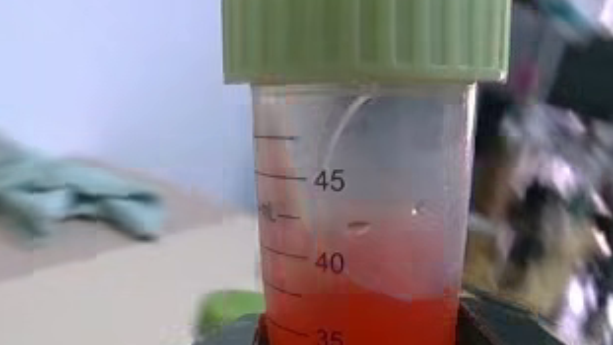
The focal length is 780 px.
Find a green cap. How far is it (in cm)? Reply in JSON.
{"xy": [328, 20], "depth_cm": 7.8}
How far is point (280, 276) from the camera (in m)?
0.091
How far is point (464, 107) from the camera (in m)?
0.086
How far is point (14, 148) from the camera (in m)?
0.657
